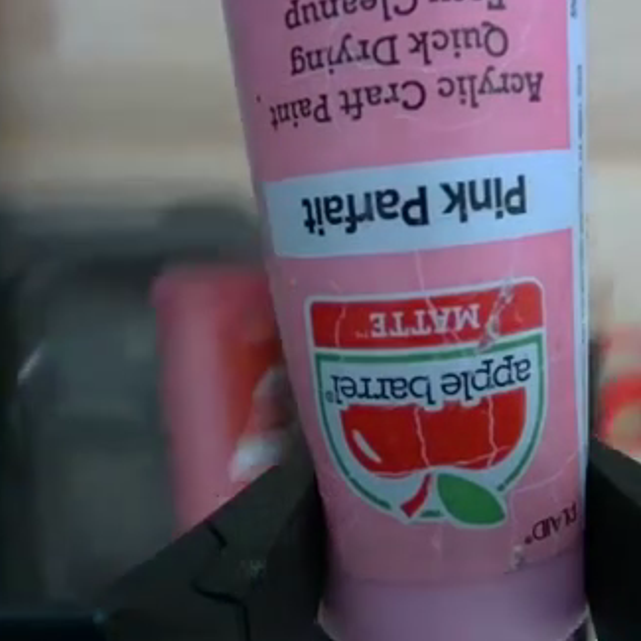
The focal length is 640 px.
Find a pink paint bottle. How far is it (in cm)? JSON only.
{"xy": [413, 89], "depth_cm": 6.5}
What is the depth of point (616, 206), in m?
0.291
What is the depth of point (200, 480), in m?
0.228
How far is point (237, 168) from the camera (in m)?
0.277
